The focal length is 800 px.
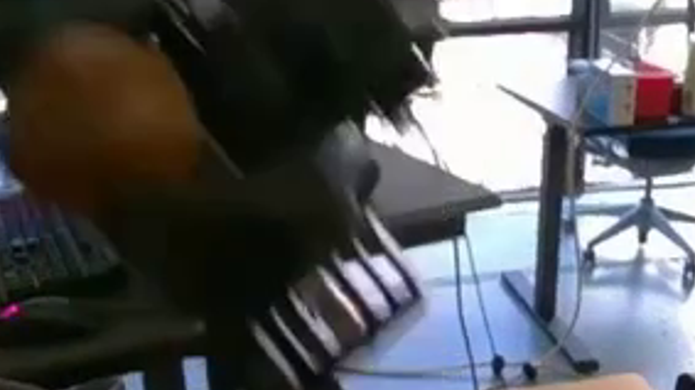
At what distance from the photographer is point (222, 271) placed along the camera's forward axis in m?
0.238

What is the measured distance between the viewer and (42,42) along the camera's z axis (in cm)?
20.1

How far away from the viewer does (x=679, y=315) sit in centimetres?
283.9

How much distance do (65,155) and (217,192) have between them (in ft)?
0.137

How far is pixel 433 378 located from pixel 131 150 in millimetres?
2367

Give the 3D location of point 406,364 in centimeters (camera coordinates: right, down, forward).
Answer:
(19.1, 55.3, 255.2)

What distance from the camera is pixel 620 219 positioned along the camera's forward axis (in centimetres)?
341.7

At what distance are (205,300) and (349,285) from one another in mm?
46

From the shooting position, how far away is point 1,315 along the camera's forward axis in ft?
3.030

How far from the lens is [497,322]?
280.8cm

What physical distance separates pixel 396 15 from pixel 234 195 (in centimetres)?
8.1

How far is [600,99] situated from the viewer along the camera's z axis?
2319mm

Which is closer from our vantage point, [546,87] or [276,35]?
[276,35]

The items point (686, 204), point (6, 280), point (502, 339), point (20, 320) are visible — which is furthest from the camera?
point (686, 204)

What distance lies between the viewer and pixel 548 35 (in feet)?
12.001

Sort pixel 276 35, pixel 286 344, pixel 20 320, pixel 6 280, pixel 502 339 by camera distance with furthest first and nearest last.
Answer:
1. pixel 502 339
2. pixel 6 280
3. pixel 20 320
4. pixel 276 35
5. pixel 286 344

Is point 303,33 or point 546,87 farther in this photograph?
point 546,87

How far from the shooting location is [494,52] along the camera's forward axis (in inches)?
143.10

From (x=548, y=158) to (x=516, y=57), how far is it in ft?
3.643

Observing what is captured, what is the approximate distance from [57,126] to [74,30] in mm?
34

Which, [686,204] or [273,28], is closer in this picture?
[273,28]

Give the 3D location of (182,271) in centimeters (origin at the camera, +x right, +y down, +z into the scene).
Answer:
(-4.8, 2.2, 22.8)

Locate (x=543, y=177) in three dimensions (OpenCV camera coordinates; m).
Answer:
(0.662, -0.053, 2.706)
